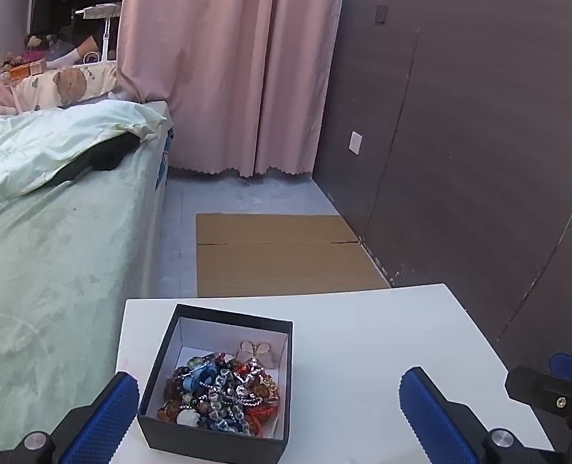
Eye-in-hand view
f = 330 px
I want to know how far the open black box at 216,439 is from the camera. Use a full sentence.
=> The range from the camera to the open black box at 216,439 is 184 millimeters.
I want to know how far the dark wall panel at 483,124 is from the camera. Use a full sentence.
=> The range from the camera to the dark wall panel at 483,124 is 744 millimeters.
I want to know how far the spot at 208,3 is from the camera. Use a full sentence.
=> The range from the camera to the spot at 208,3 is 1270 millimeters.
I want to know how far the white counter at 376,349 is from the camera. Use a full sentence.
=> The range from the camera to the white counter at 376,349 is 339 millimeters.
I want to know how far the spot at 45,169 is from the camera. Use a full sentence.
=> The range from the camera to the spot at 45,169 is 552 millimeters.
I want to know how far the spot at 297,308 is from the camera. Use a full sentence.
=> The range from the camera to the spot at 297,308 is 378 millimeters.
